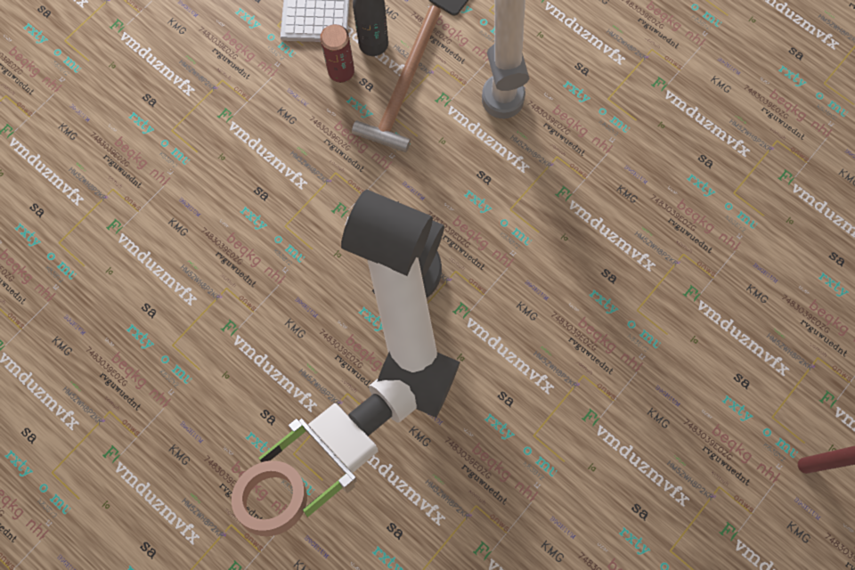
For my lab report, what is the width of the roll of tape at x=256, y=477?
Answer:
0.4 feet
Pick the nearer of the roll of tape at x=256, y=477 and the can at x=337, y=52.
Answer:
the roll of tape
